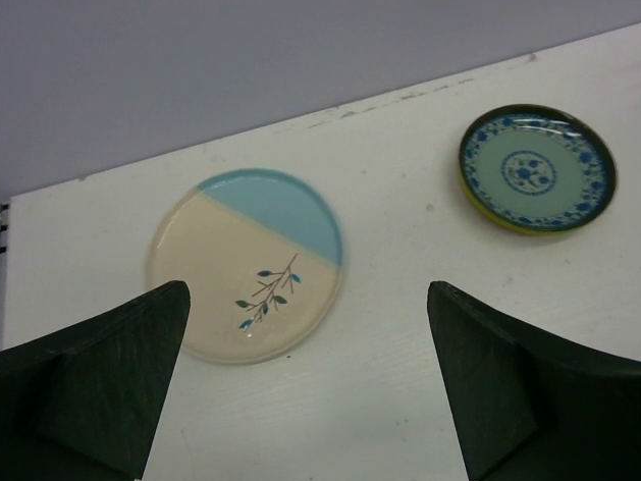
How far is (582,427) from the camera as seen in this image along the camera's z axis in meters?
0.06

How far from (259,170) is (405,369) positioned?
0.26m

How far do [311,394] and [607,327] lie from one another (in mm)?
274

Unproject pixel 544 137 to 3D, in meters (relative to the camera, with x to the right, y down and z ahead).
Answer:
(0.235, -0.108, 0.415)

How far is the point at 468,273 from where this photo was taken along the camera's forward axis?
0.38 metres

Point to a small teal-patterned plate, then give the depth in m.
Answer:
(537, 168), 0.401 m

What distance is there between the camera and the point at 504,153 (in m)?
0.41

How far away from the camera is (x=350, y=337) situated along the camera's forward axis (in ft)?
1.22

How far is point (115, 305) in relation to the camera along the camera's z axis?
1.341 ft

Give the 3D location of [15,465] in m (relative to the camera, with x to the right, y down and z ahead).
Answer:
(-0.054, 0.040, 0.069)

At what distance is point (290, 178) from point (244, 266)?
0.354 feet

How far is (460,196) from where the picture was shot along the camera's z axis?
0.41 metres

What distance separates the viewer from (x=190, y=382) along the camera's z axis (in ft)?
1.22

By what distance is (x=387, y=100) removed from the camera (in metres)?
0.47

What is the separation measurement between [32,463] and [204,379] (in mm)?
317

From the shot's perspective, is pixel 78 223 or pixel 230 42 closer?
pixel 230 42

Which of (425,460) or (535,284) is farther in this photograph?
(535,284)

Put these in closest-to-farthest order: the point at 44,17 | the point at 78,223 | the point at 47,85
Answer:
the point at 44,17
the point at 47,85
the point at 78,223
